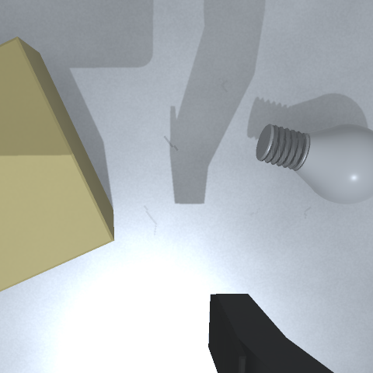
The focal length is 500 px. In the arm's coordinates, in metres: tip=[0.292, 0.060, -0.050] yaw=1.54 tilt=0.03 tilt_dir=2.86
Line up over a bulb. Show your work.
Bulb: pixel (331, 159)
Spot straight below the gripper: (73, 260)
Error right in the image ≈ 0.077 m
Error up in the image ≈ 0.036 m
Image right, in the arm's axes = (cos(yaw), sin(yaw)) = (cos(1.54), sin(1.54)) = (0.031, 1.000)
Image up, in the arm's axes = (-sin(yaw), cos(yaw)) = (-1.000, 0.031)
Move = error right · image right + error up · image up = 0.077 · (0.031, 1.000) + 0.036 · (-1.000, 0.031) = (-0.034, 0.078) m
New position = tip + move = (0.292, 0.060) + (-0.034, 0.078) = (0.258, 0.138) m
Distance to move = √((-0.034)² + 0.078²) = 0.085 m
Lined up before the move (within 0.02 m)? 0.085 ≥ 0.02, so no
